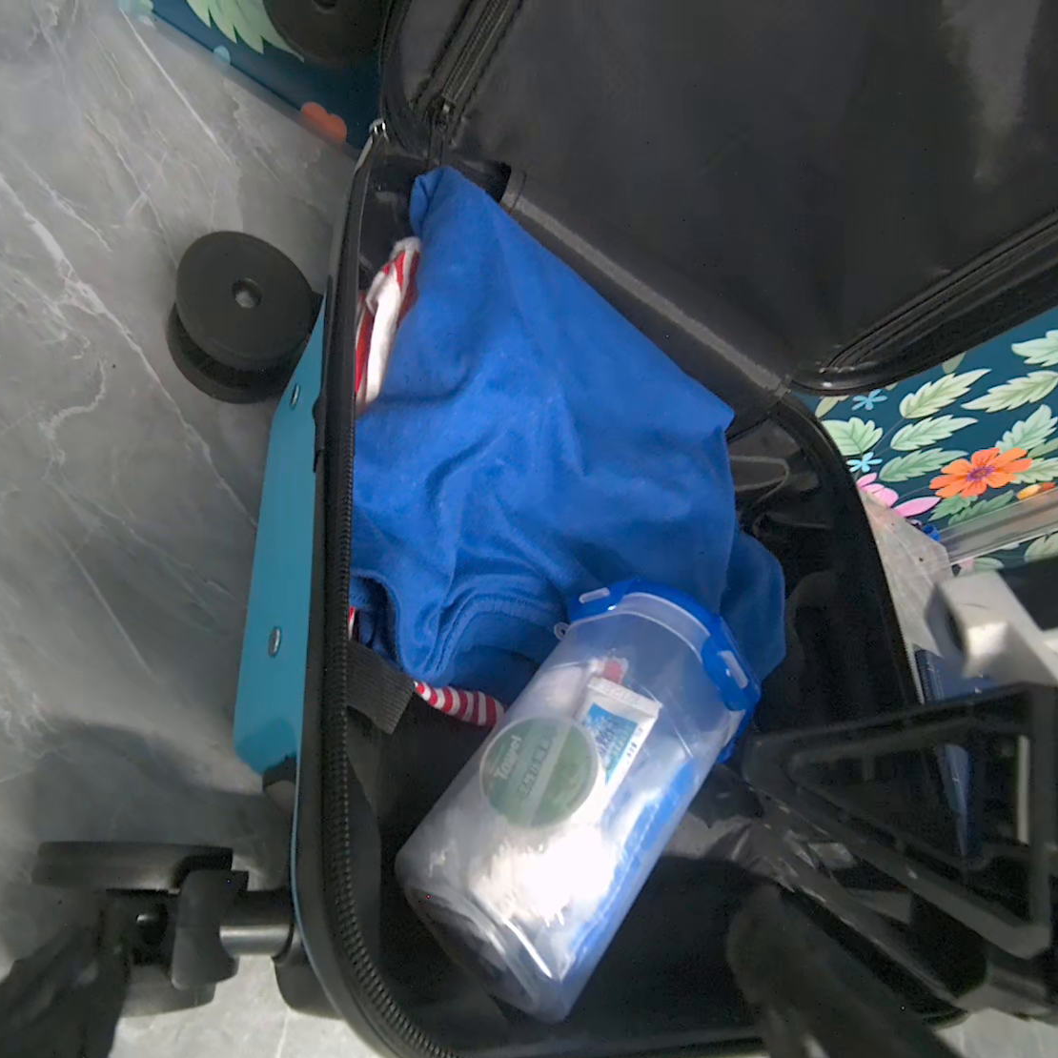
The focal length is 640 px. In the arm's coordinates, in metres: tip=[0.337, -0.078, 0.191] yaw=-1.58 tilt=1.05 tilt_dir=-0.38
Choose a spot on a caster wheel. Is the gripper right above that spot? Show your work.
Caster wheel: pixel (118, 861)
Where the gripper would land: (226, 941)
Offset right in the image ≈ -0.028 m
Offset up in the image ≈ 0.020 m
Image right, in the arm's axes = (cos(yaw), sin(yaw)) = (cos(-1.58), sin(-1.58)) = (-0.009, -1.000)
Image up, in the arm's axes = (-sin(yaw), cos(yaw)) = (1.000, -0.009)
Move = offset right × image right + offset up × image up = -0.028 × (-0.009, -1.000) + 0.020 × (1.000, -0.009) = (0.020, 0.028) m
New position = tip + move = (0.337, -0.078) + (0.020, 0.028) = (0.357, -0.050) m
Length of the move = √(0.020² + 0.028²) = 0.034 m
Lined up (within 0.02 m)? 0.034 ≥ 0.02, so no
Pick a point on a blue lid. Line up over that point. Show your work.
Blue lid: pixel (665, 607)
Where the gripper would land: (226, 941)
Offset right in the image ≈ 0.128 m
Offset up in the image ≈ 0.100 m
Image right, in the arm's axes = (cos(yaw), sin(yaw)) = (cos(-1.58), sin(-1.58)) = (-0.009, -1.000)
Image up, in the arm's axes = (-sin(yaw), cos(yaw)) = (1.000, -0.009)
Move = offset right × image right + offset up × image up = 0.128 × (-0.009, -1.000) + 0.100 × (1.000, -0.009) = (0.099, -0.129) m
New position = tip + move = (0.337, -0.078) + (0.099, -0.129) = (0.436, -0.207) m
Length of the move = √(0.099² + (-0.129)²) = 0.163 m
Lined up before moving (within 0.02 m)? 0.163 ≥ 0.02, so no
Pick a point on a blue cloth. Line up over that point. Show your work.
Blue cloth: pixel (535, 446)
Where the gripper would land: (226, 941)
Offset right in the image ≈ 0.099 m
Offset up in the image ≈ 0.178 m
Image right, in the arm's axes = (cos(yaw), sin(yaw)) = (cos(-1.58), sin(-1.58)) = (-0.009, -1.000)
Image up, in the arm's axes = (-sin(yaw), cos(yaw)) = (1.000, -0.009)
Move = offset right × image right + offset up × image up = 0.099 × (-0.009, -1.000) + 0.178 × (1.000, -0.009) = (0.177, -0.101) m
New position = tip + move = (0.337, -0.078) + (0.177, -0.101) = (0.514, -0.179) m
Length of the move = √(0.177² + (-0.101)²) = 0.204 m
Lined up before moving (within 0.02 m)? 0.204 ≥ 0.02, so no
